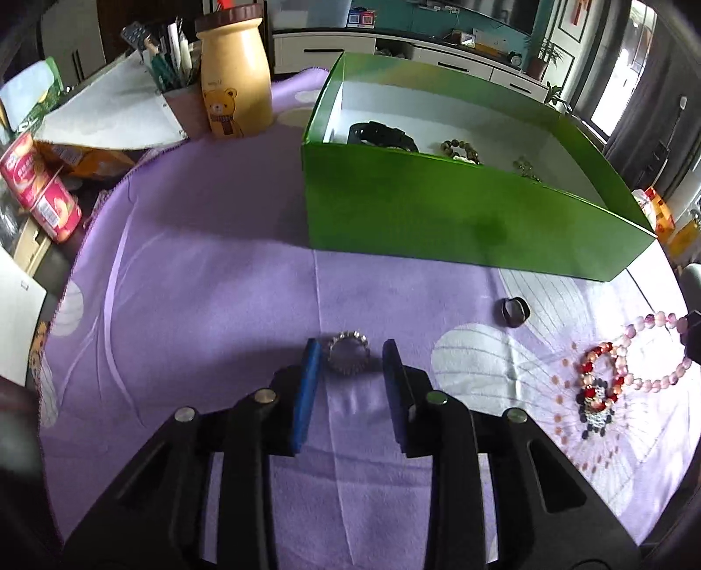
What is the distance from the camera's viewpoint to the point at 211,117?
0.677 feet

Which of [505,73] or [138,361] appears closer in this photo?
[138,361]

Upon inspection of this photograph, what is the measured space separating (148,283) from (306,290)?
106 millimetres

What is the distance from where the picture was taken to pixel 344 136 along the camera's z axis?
0.750 ft

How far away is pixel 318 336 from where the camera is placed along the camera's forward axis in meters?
0.133

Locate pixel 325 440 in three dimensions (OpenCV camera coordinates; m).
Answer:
(-0.012, 0.074, 0.106)

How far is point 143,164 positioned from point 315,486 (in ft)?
1.015

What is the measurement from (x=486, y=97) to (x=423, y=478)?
1.131ft

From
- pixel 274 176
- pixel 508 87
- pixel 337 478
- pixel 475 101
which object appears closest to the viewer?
pixel 337 478

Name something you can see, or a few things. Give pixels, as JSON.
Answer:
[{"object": "small silver crown-edged ring", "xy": [348, 358]}]

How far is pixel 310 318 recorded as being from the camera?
138mm

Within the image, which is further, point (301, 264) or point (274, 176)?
point (274, 176)

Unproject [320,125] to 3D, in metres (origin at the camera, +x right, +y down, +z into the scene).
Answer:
(-0.016, -0.085, 0.133)

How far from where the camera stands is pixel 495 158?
0.238m

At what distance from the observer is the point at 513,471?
0.045 m

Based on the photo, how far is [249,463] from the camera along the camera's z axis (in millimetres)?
52

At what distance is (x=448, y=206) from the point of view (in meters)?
0.122

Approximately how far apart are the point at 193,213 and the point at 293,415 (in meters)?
0.164
